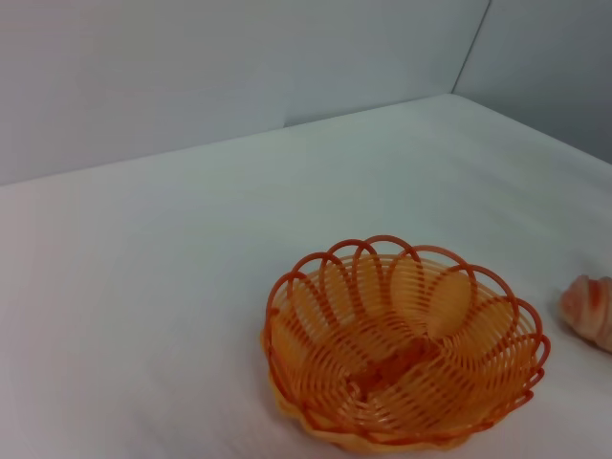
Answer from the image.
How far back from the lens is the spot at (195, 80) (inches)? 18.5in
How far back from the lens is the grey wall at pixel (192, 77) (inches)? 18.3in
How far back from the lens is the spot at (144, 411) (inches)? 10.7in
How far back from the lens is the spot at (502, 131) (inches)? 29.7in
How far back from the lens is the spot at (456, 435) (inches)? 9.7in
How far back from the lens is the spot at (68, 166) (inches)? 16.8in
